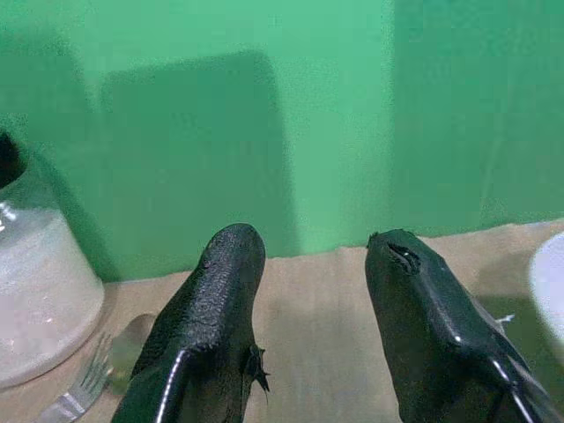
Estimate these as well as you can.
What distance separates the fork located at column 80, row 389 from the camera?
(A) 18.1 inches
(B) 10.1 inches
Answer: B
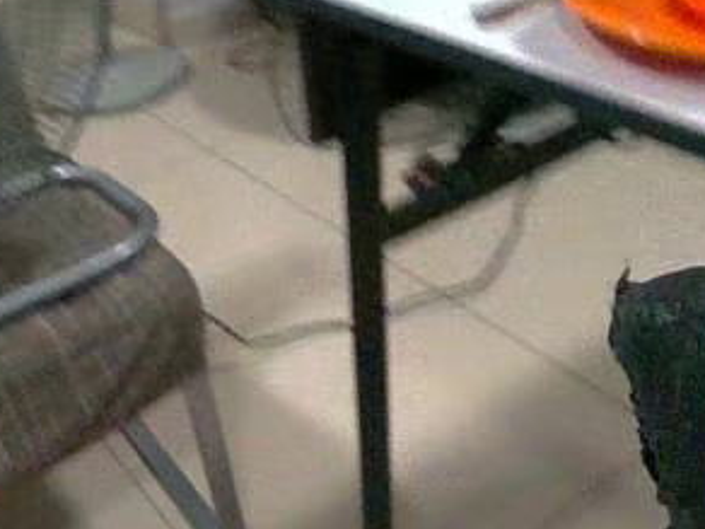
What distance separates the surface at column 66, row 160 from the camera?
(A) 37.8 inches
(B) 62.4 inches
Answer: A
